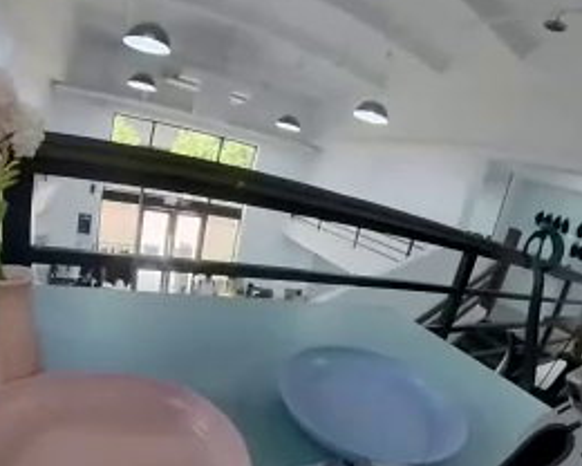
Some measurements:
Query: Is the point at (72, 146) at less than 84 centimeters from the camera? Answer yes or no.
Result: yes
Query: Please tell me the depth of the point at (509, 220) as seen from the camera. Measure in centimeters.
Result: roughly 534 centimeters
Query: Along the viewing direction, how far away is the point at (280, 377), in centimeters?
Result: roughly 39 centimeters
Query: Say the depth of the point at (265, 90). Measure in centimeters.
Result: roughly 685 centimeters
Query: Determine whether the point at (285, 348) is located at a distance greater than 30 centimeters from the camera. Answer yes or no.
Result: yes
